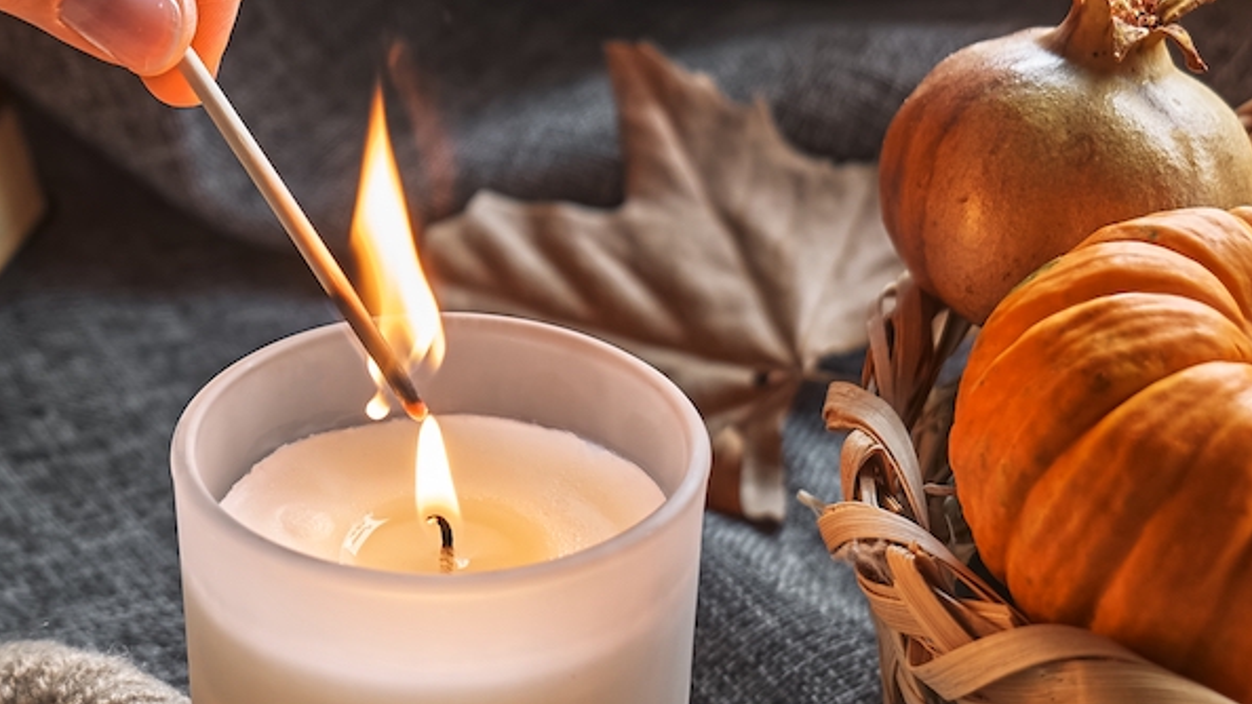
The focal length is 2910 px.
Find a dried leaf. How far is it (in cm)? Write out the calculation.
Location: (692, 264)
Edge pixels: (481, 192), (861, 340)
Apparent span = sqrt((861 - 481)**2 + (340 - 192)**2) = 408 px
Actual span ~ 9.0 cm
Depth = focal length * actual span / apparent span = 2910 * 9.0 / 408 = 64.2 cm
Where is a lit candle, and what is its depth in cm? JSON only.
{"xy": [424, 643], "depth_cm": 42.1}
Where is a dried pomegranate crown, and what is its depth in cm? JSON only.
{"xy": [1120, 15], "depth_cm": 50.3}
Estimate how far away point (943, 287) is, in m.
0.51
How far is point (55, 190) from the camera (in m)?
0.69
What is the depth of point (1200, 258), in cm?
44.6
